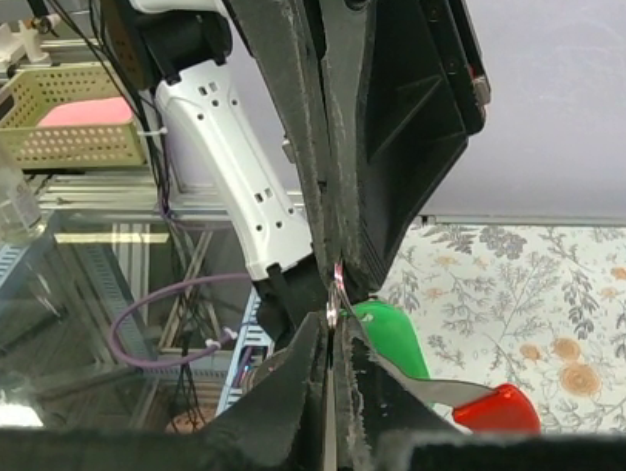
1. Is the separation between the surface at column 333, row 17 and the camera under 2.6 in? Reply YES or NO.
NO
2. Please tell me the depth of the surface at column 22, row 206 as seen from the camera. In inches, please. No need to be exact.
33
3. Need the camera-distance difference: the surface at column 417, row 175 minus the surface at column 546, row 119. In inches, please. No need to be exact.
-22
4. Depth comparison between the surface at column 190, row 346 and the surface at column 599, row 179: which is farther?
surface at column 599, row 179
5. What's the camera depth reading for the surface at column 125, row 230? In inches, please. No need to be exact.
34
